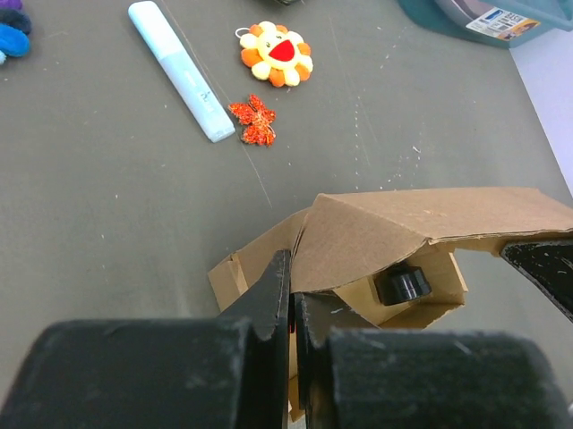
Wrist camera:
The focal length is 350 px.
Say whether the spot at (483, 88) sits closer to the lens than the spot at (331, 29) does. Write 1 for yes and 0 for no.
0
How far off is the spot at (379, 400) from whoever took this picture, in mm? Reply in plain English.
The depth of the spot at (379, 400) is 29 mm.
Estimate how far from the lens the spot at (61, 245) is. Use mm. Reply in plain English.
The spot at (61, 245) is at a depth of 205 mm.
